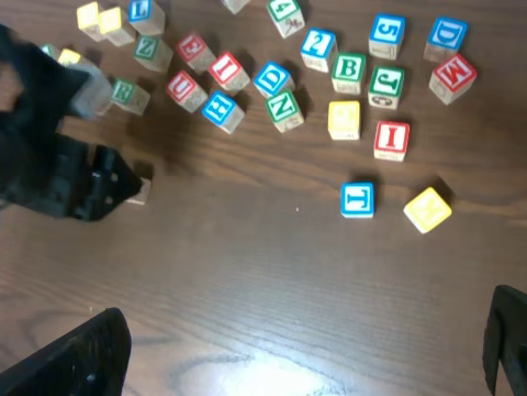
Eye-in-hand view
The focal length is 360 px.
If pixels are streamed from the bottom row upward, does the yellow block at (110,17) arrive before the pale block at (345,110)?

no

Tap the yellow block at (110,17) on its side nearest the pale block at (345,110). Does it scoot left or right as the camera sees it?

left

